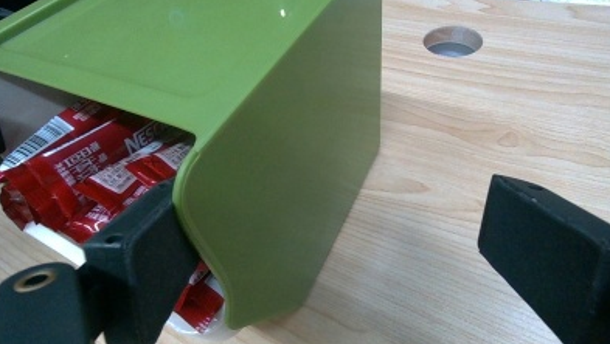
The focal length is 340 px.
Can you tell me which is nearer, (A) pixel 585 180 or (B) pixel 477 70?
(A) pixel 585 180

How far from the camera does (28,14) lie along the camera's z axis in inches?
5.69

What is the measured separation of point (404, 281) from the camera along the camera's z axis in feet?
0.583

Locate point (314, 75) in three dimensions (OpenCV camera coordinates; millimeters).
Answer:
(3, -33, 115)

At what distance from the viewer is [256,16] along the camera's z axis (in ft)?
0.379

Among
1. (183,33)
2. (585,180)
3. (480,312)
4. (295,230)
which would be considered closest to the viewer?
(183,33)

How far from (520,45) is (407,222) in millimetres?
204

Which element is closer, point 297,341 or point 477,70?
point 297,341

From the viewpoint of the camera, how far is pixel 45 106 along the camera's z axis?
0.525ft

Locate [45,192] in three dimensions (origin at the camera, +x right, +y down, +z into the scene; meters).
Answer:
(-0.108, 0.009, 0.140)

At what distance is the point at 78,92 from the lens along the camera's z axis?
98 millimetres

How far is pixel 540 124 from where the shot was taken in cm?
22.9

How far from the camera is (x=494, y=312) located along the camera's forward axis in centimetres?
16.1

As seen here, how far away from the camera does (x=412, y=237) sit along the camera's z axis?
0.192 m

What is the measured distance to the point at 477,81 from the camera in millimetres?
266

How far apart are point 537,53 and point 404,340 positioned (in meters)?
0.257

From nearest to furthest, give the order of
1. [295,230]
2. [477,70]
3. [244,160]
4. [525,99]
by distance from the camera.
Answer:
[244,160] < [295,230] < [525,99] < [477,70]

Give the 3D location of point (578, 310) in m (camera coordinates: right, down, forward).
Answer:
(0.055, 0.028, 0.066)

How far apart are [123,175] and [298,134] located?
0.079 m

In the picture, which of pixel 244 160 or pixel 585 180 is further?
pixel 585 180

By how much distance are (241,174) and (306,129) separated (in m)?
0.038

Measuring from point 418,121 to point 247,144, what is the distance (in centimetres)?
18.9

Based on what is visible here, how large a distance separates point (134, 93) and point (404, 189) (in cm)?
16.6
